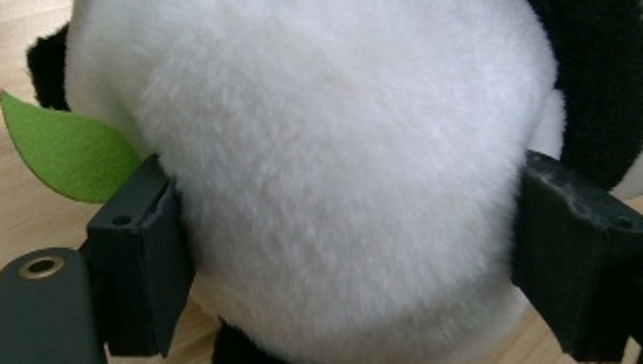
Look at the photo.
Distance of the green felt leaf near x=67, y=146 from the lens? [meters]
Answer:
The depth is 0.079 m.
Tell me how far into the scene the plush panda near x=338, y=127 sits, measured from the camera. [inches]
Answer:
Approximately 3.3 in.
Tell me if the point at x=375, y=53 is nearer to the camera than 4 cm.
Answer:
no
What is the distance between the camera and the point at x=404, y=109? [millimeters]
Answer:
I'd estimate 86 mm.
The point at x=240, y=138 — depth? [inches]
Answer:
Approximately 3.1 in.
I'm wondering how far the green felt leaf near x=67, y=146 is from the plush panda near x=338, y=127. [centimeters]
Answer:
That's roughly 4.9 cm.
